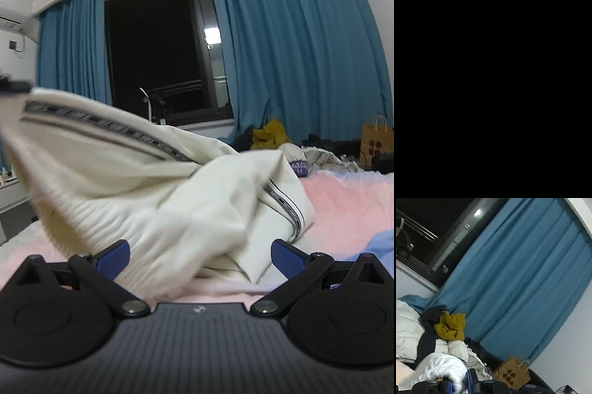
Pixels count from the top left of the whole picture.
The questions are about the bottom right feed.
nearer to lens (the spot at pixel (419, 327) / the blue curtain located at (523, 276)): the spot at pixel (419, 327)
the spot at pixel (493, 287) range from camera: 1.87 metres
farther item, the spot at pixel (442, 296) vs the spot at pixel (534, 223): the spot at pixel (534, 223)
